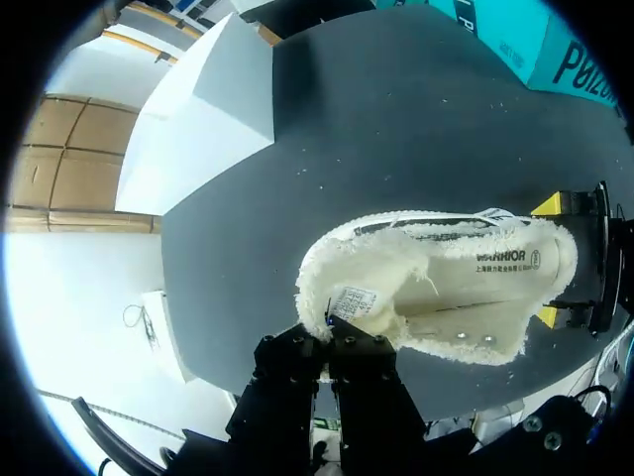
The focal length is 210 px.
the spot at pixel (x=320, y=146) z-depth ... 227 millimetres.
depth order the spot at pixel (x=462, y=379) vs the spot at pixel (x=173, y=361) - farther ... The spot at pixel (x=173, y=361).
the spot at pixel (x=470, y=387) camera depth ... 149 millimetres.
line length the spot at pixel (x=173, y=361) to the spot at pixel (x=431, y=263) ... 1103 millimetres.
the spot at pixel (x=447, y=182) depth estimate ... 172 millimetres.
